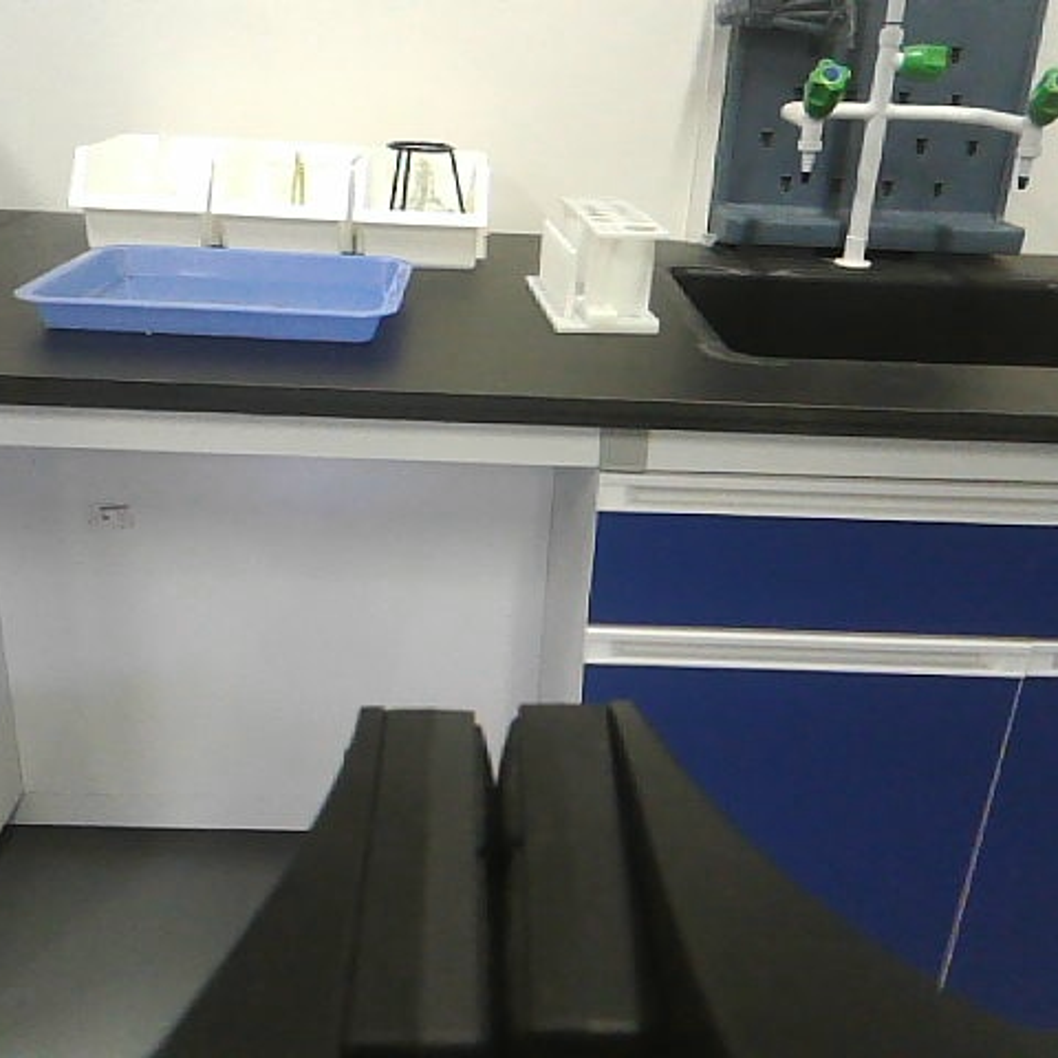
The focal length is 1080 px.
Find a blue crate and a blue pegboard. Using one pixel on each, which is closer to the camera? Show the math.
Blue crate: pixel (148, 307), depth ≈ 92.2 cm
Blue pegboard: pixel (946, 175), depth ≈ 147.7 cm
Depths: 92.2 < 147.7
Closer to the camera: blue crate
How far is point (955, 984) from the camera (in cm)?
109.8
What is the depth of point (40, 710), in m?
1.384
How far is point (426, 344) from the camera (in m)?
0.963
